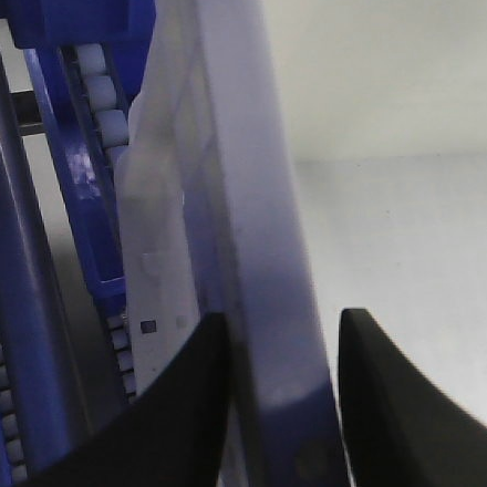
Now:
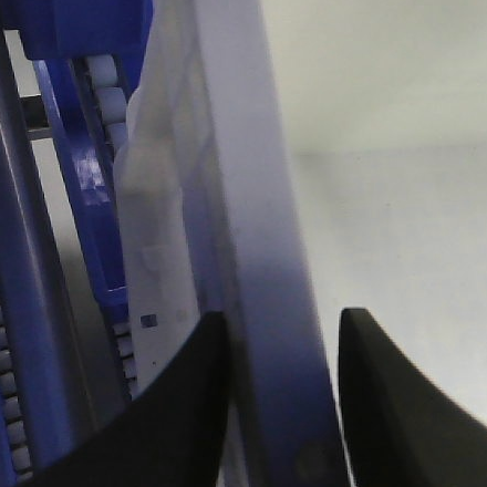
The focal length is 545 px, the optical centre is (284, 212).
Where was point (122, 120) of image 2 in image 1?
[111, 109]
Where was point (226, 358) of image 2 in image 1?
on the gripper
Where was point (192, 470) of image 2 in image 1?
on the gripper
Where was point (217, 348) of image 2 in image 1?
on the gripper
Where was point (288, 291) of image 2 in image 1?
moved
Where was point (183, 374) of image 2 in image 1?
on the gripper
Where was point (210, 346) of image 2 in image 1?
on the gripper
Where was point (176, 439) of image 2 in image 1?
on the gripper
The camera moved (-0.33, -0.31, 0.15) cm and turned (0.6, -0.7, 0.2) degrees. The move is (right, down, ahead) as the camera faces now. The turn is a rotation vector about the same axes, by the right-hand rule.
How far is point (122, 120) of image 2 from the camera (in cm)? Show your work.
Same point in image 1: (111, 109)
Lens distortion: small
Corrected for the turn = (111, 109) rotated by (-0.6, 0.7, -0.2) degrees = (118, 116)
Shift in x = 118 - 122 = -4 px, too small to triangulate
Depth ~ 47.8 cm
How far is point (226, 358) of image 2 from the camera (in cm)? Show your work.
Same point in image 1: it moves with the camera, so can't triangulate
Depth ~ 10.2 cm
